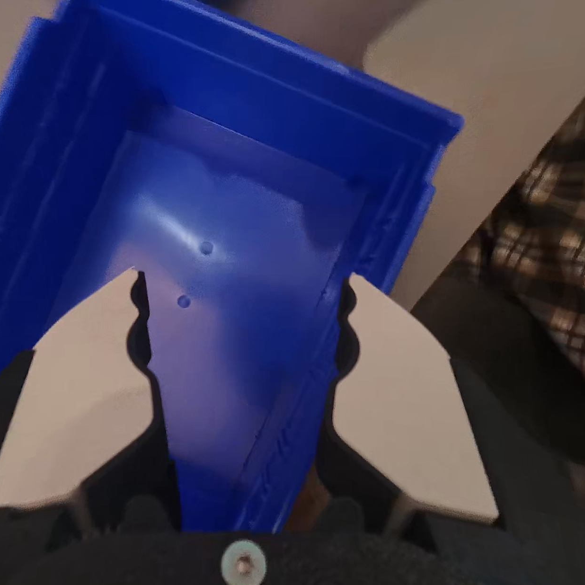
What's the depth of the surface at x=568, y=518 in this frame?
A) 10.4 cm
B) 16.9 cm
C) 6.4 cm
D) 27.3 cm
C)
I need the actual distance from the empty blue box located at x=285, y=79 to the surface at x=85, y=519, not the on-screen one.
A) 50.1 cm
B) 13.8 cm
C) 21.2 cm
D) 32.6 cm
C)
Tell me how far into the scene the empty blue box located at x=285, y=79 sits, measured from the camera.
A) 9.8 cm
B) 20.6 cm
B)
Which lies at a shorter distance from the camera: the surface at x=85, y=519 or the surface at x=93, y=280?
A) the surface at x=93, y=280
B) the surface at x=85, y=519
B)
